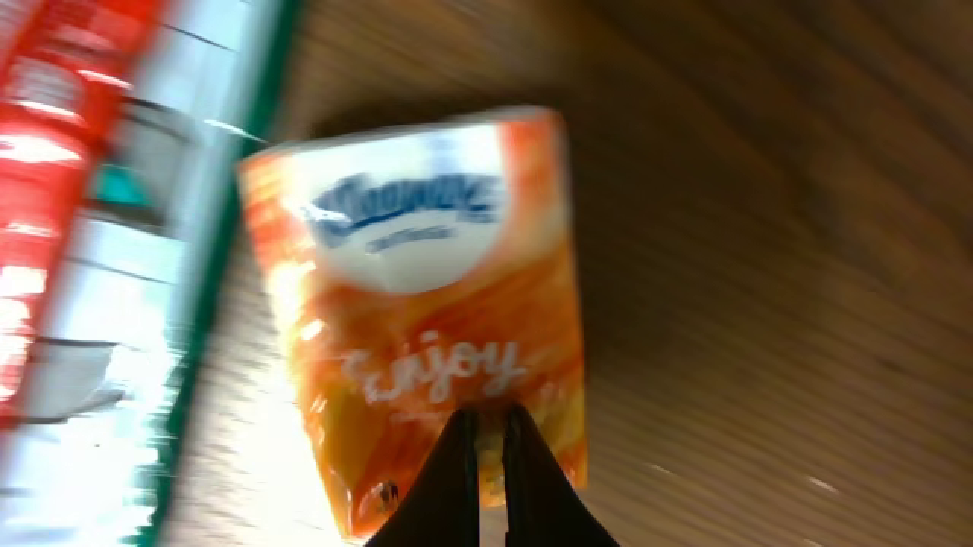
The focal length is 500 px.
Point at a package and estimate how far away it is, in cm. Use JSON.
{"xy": [406, 218], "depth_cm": 8.5}
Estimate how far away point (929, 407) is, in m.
0.126
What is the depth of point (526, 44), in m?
0.106
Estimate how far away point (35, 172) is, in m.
0.086
